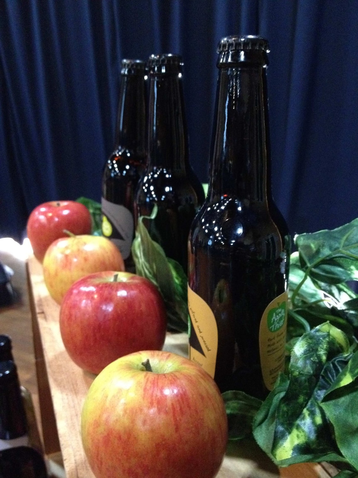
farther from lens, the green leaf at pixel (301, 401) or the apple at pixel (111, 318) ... The apple
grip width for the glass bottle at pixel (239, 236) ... 0.064 meters
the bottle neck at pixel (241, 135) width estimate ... 0.036 meters
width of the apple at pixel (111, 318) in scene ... 0.080 meters
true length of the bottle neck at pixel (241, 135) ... 0.087 meters
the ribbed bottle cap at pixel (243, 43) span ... 0.030 meters
